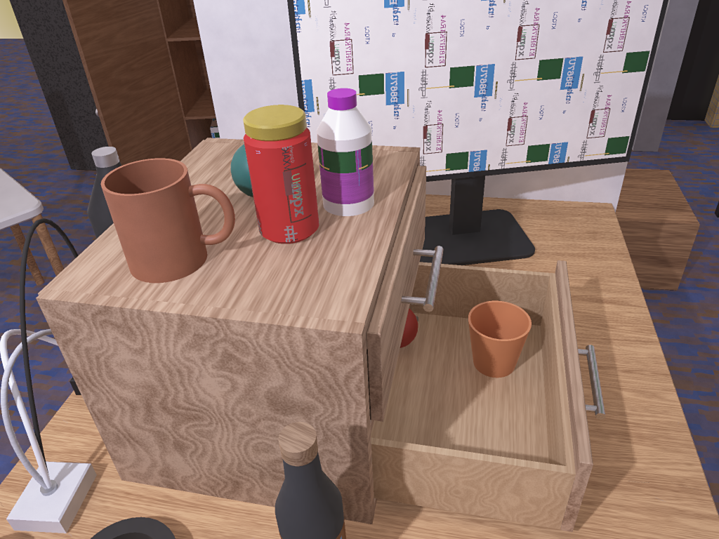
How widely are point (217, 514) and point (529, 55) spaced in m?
0.797

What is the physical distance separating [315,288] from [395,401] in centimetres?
29.1

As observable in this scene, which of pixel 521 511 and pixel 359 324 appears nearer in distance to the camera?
pixel 359 324

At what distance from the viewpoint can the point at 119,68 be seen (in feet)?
5.463

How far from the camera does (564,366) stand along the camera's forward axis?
26.42 inches

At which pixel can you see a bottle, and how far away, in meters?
(306, 490), 0.472 meters

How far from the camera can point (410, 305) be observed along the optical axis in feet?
2.953

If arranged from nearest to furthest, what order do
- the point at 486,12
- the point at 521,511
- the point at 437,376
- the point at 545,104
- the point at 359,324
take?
the point at 359,324
the point at 521,511
the point at 437,376
the point at 486,12
the point at 545,104

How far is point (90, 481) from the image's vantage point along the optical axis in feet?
2.268

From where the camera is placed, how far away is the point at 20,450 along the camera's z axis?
0.621 m

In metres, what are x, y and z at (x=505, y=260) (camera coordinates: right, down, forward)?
(0.263, -0.017, 1.038)

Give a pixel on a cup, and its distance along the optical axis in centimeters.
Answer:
(497, 326), 81.2 centimeters

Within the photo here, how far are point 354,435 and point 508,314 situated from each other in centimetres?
33.5

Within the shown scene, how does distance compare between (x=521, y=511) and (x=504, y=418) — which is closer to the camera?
(x=521, y=511)

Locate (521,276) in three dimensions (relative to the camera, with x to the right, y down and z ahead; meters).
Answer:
(0.232, 0.011, 0.826)

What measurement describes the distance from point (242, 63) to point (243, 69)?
0.013 meters

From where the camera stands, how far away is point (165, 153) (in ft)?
6.275

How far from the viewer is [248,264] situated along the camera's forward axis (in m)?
0.569

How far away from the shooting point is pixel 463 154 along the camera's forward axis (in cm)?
99.7
